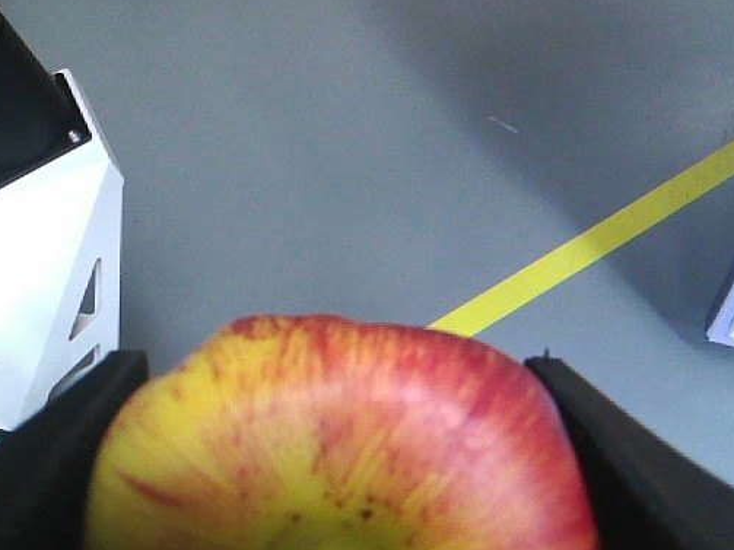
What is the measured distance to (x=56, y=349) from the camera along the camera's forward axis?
1.468ft

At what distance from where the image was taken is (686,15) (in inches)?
58.77

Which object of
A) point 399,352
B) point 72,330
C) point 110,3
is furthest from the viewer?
point 110,3

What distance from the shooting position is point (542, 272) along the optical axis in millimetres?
1211

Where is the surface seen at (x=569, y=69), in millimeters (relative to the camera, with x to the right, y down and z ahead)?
(407, -415, 1447)

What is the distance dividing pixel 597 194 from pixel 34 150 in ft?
3.35

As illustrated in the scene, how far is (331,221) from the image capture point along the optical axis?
51.58 inches

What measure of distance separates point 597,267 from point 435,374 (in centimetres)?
117.4

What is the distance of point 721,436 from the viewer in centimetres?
105.2

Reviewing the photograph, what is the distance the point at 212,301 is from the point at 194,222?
0.18 meters

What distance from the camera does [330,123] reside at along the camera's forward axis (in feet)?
4.71

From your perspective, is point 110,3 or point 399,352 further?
point 110,3

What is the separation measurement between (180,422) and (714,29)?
1634mm

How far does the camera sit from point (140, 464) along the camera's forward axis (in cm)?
8.7

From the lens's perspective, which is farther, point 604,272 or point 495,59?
point 495,59

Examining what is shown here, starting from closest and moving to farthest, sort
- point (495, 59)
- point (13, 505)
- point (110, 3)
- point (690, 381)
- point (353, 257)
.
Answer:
point (13, 505)
point (690, 381)
point (353, 257)
point (495, 59)
point (110, 3)

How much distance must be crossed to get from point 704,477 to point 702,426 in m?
1.08

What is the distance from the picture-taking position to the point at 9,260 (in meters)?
0.46

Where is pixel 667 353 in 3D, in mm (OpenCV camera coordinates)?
(450, 116, 1119)

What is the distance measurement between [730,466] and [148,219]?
1031 mm

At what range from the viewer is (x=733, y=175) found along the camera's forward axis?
127.3 centimetres

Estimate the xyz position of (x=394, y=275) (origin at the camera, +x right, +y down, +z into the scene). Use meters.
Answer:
(0.047, -0.001, 1.237)
